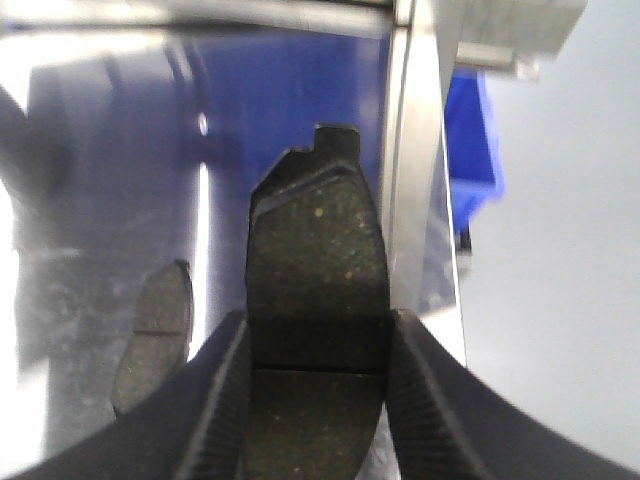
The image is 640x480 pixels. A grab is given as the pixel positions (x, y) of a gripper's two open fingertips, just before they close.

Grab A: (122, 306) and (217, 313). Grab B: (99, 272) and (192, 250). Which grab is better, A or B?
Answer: A

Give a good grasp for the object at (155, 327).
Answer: [[109, 343], [214, 343]]

